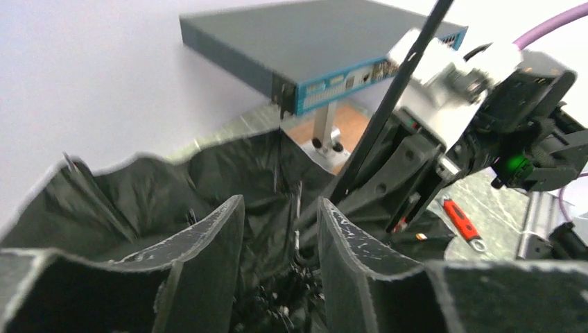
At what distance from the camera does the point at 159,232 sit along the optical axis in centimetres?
42.3

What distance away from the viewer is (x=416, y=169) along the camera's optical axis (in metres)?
0.210

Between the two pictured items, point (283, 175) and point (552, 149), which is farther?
point (283, 175)

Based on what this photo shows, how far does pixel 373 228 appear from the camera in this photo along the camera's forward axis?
267mm

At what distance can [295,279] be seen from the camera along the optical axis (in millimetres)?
388

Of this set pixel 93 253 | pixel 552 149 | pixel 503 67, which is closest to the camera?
pixel 503 67

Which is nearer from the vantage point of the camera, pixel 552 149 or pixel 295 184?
pixel 552 149

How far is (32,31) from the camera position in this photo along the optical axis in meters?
0.379

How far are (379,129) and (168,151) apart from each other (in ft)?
1.887

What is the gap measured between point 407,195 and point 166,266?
0.206 meters

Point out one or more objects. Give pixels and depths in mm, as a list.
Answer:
- shaft (387, 105): 199 mm

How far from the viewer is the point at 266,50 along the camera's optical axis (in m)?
0.398

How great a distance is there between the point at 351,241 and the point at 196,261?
0.044 m

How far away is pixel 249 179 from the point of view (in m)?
0.557

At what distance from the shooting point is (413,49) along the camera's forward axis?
0.180m

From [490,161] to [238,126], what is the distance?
0.608 metres

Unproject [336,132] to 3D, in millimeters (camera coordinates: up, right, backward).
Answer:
(81, 99, -688)

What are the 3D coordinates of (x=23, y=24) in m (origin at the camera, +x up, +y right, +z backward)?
(0.178, -0.335, -0.368)
